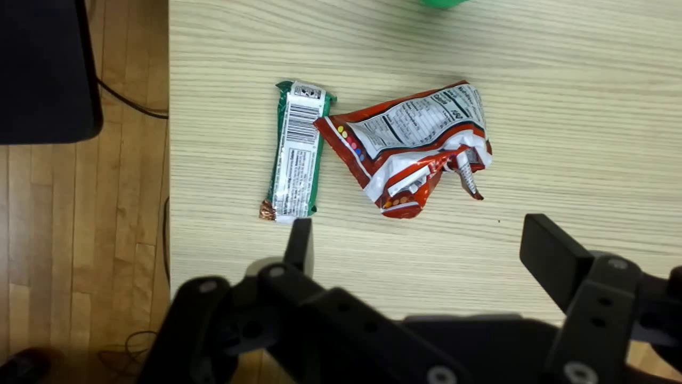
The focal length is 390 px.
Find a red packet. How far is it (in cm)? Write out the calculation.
Position in the image: (410, 139)
Opposite edges: (351, 171), (486, 136)
Span in the image = √((486 − 351)² + (171 − 136)²) = 139 px
Real span ≈ 10.9 cm
Depth = focal length × real span ÷ span in the image = 390 × 10.9 ÷ 139 = 30.6 cm
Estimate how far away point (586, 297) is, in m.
0.09
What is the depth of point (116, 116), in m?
1.05
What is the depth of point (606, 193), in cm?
38.7
